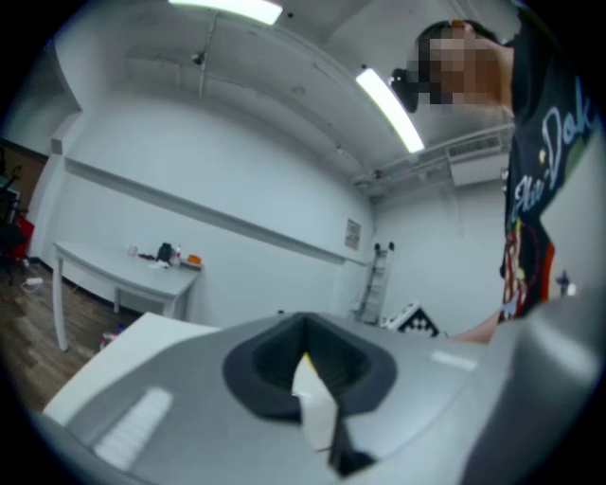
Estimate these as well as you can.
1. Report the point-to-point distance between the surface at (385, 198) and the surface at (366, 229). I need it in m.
0.9
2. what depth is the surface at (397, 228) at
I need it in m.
2.7
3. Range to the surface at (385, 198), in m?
3.0
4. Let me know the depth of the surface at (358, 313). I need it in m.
2.6
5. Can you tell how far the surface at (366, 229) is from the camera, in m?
3.0
